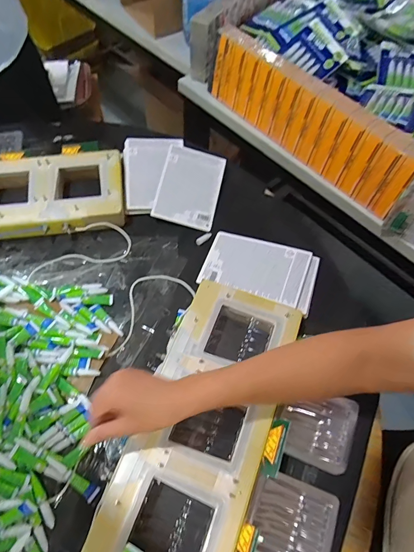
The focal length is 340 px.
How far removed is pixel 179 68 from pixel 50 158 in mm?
470

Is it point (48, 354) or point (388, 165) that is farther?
point (388, 165)

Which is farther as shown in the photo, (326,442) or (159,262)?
(159,262)

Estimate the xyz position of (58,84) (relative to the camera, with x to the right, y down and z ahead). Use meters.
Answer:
(-0.481, -0.587, 1.189)

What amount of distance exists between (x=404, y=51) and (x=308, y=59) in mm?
214

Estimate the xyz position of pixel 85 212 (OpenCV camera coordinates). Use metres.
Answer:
(-0.222, -0.106, 0.636)

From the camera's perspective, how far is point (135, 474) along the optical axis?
385 millimetres

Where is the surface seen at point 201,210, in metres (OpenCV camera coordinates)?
(-0.015, -0.115, 0.687)

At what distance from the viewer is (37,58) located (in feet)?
2.891

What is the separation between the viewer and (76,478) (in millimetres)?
405

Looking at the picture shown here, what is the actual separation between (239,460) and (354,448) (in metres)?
0.168

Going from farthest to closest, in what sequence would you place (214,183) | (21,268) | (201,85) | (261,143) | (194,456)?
(201,85), (261,143), (214,183), (21,268), (194,456)

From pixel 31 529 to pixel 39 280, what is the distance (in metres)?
0.385

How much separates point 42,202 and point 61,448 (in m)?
0.441

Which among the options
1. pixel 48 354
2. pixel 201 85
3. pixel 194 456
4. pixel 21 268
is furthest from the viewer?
pixel 201 85

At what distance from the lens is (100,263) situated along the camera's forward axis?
0.611 metres

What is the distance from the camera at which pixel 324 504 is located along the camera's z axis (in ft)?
1.307

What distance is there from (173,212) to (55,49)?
207.8 centimetres

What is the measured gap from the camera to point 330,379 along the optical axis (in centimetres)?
37.4

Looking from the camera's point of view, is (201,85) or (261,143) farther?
(201,85)

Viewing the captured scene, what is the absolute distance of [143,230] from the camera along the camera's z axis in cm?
65.6

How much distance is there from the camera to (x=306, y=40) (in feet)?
2.791

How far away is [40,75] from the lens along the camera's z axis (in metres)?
0.897
